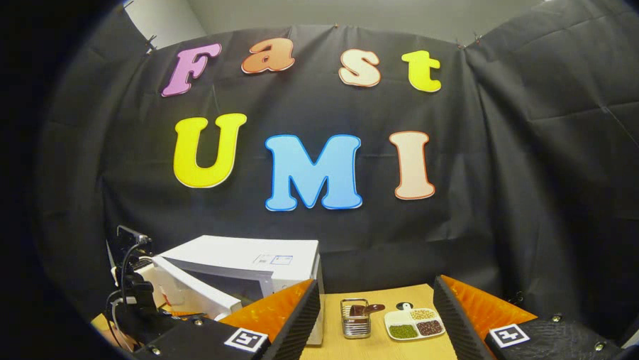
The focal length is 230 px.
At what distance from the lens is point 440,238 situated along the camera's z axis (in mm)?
776

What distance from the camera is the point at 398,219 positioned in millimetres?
793

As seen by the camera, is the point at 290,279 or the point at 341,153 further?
the point at 341,153

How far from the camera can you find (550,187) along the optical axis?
17.67 inches

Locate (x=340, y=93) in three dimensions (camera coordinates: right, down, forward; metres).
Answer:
(0.069, -0.389, 0.844)

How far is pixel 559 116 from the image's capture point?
0.384 meters

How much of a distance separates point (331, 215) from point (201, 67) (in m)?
0.937

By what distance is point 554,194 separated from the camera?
43.3 centimetres

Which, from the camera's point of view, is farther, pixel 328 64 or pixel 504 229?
pixel 328 64

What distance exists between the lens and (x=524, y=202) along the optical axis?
0.558 meters

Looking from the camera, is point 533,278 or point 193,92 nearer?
point 533,278

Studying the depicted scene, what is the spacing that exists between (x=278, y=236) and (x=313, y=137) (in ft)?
1.385

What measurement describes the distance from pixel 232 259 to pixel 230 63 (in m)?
0.877

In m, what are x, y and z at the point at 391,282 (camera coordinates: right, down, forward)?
(0.255, 0.448, 0.760)

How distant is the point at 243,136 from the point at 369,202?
0.542m

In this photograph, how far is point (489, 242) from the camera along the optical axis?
0.696 meters

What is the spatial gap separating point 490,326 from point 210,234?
2.902ft

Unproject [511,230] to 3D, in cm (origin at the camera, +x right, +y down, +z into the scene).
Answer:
(68.4, 21.1, 58.8)

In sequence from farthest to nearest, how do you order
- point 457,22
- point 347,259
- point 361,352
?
1. point 457,22
2. point 347,259
3. point 361,352

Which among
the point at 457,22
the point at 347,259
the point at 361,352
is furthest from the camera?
the point at 457,22

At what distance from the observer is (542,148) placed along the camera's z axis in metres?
0.477

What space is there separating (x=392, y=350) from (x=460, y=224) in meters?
0.628

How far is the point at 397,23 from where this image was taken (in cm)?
117.6
